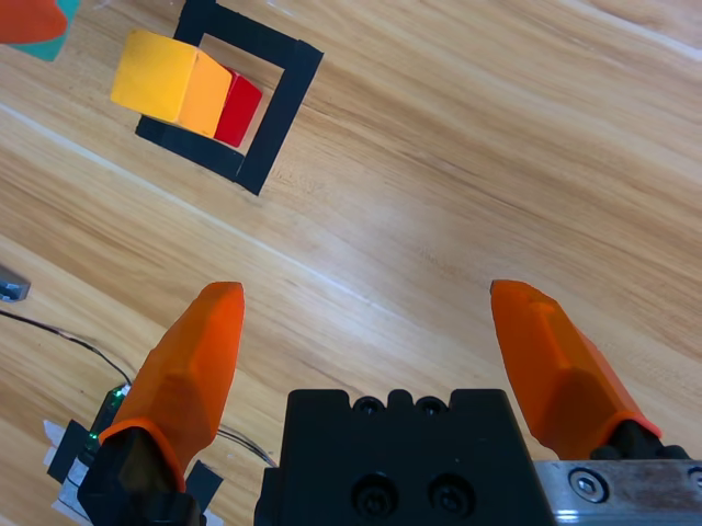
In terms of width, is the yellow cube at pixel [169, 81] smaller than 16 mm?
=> No
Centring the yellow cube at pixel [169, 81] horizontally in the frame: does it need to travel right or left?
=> Right
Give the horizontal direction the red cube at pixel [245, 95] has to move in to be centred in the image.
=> Right
